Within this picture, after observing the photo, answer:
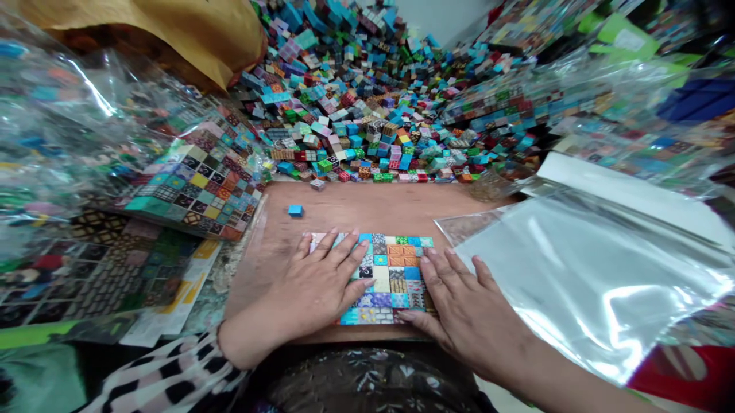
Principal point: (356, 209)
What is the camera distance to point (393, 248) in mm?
265

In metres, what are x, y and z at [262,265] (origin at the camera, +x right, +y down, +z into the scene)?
(-0.141, 0.112, 0.273)

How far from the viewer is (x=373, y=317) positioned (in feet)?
0.692

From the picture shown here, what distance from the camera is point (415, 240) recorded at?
0.296 meters

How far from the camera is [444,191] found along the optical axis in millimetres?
386

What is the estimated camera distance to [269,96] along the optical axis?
1.234ft

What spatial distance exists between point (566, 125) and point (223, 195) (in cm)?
64.8

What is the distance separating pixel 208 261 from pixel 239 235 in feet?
0.210

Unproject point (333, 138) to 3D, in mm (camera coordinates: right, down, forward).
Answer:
(-45, -176, 347)

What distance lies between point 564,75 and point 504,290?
479mm

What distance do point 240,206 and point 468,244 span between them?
38.9 centimetres

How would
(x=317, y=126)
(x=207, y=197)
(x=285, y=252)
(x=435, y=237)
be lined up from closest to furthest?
(x=207, y=197) → (x=285, y=252) → (x=435, y=237) → (x=317, y=126)

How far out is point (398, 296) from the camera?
226 mm

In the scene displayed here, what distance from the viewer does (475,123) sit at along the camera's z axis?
42.2 centimetres

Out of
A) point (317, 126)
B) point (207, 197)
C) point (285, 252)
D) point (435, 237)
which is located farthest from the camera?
point (317, 126)

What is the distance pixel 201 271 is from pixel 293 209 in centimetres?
17.8

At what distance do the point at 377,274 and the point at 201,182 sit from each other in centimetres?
27.8

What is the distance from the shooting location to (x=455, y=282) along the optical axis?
0.694 feet

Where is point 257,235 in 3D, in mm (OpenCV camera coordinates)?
(-165, 59, 304)

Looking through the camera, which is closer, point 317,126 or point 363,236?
point 363,236

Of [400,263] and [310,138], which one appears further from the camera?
[310,138]

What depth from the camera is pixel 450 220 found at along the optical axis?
1.129ft

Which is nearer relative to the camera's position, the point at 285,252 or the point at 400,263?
the point at 400,263
